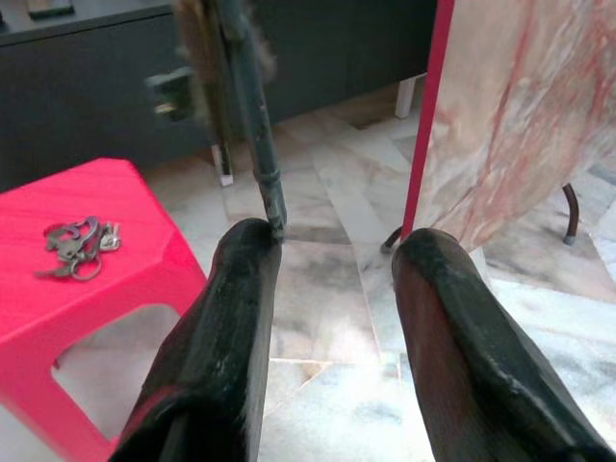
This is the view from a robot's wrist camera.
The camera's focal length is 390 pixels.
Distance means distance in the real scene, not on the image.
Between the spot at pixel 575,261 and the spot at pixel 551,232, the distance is 99mm.
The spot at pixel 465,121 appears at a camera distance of 453mm.
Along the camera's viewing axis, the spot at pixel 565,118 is 633mm out.
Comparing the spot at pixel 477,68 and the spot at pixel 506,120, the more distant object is the spot at pixel 506,120.
